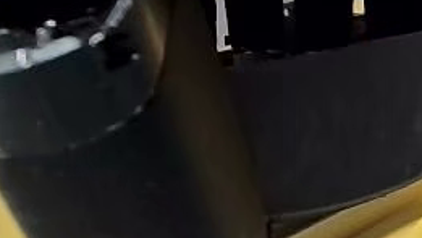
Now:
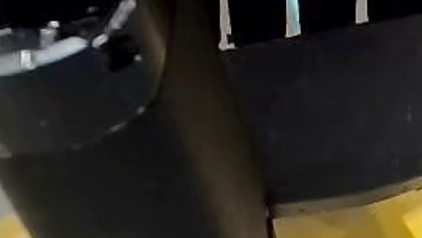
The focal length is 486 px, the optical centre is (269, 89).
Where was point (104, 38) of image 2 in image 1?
on the gripper
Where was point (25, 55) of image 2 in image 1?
on the gripper
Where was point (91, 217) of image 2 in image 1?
on the gripper
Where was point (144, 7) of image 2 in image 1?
on the gripper
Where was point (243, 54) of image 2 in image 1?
on the gripper
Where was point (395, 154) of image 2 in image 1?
on the gripper
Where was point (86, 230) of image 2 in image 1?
on the gripper
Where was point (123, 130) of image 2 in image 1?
on the gripper
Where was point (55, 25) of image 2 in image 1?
on the gripper
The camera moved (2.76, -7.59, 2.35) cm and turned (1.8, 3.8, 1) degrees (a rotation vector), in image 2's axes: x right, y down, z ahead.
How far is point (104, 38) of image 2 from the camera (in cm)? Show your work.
In image 1: it moves with the camera, so can't triangulate
Estimated depth ≈ 5.3 cm
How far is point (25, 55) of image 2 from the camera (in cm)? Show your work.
In image 1: it moves with the camera, so can't triangulate
Estimated depth ≈ 5.5 cm
